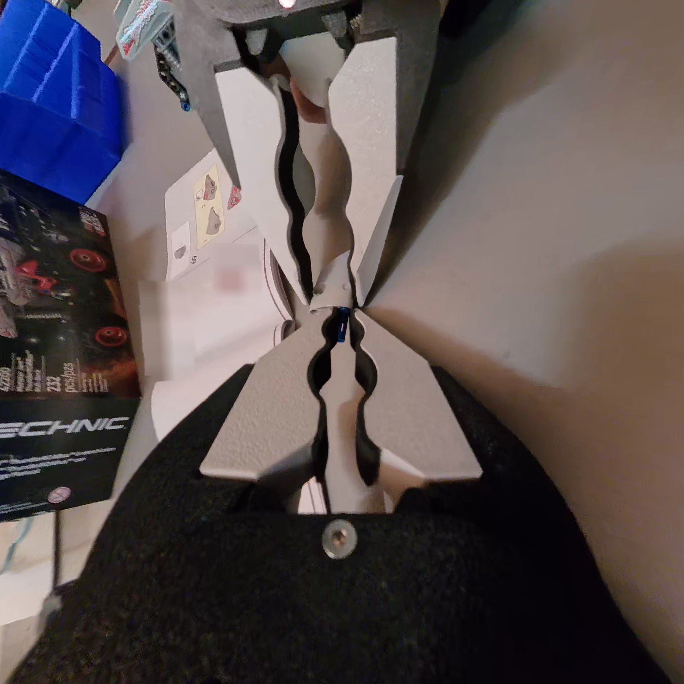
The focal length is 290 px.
The surface at (150, 3) sits deeper in the scene than the surface at (598, 150), by 68 millimetres.
The surface at (605, 460) has a depth from the camera of 103 millimetres.
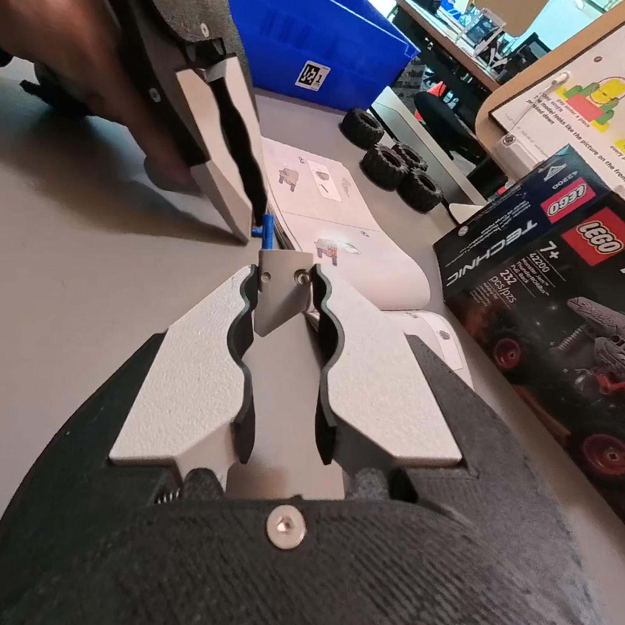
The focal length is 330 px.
The surface at (43, 151) sits deeper in the scene than the surface at (388, 449), by 106 millimetres.
The surface at (405, 581) has a depth from the camera of 47 millimetres.
